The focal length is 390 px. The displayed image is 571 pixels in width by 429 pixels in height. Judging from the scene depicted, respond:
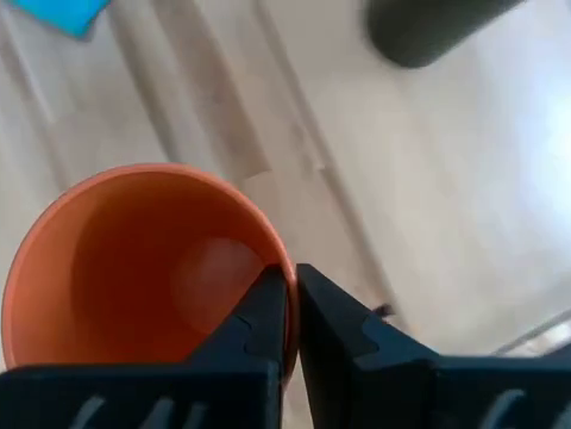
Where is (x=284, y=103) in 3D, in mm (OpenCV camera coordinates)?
(-1, -111, 386)

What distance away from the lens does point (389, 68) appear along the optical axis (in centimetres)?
40.9

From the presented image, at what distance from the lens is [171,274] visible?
0.15m

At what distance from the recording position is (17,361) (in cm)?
8.6

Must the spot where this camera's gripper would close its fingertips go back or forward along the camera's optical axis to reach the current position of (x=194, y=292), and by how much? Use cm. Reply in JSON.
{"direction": "forward", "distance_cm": 4.4}

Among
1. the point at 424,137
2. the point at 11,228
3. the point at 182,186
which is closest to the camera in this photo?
the point at 182,186

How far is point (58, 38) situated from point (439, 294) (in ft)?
1.47

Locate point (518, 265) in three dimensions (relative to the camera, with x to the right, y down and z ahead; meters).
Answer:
(0.242, 0.053, 0.420)

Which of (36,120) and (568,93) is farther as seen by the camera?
(568,93)

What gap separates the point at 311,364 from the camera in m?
0.09

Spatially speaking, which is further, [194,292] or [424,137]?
[424,137]

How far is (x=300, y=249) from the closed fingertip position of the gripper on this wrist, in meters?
0.27

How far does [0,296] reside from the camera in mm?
324

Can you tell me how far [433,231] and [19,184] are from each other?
403mm

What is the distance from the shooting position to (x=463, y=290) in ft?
1.33

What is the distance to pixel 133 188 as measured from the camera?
0.10 m

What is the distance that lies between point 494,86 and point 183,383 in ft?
1.58

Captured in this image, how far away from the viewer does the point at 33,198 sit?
0.34 m

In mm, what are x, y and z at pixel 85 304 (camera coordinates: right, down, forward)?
(-62, 28, 115)

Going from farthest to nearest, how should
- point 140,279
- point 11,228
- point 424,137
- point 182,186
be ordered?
point 424,137 → point 11,228 → point 140,279 → point 182,186

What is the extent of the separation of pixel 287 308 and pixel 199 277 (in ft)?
0.25

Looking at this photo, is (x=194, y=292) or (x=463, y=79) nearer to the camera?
(x=194, y=292)

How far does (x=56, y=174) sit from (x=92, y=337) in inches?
11.11

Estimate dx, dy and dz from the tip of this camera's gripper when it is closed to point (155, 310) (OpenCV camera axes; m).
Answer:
(-0.052, 0.018, 0.034)

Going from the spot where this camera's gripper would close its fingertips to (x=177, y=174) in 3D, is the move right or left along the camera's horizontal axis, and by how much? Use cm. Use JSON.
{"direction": "left", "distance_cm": 2.9}

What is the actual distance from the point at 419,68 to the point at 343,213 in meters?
0.17

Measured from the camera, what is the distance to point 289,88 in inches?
15.26
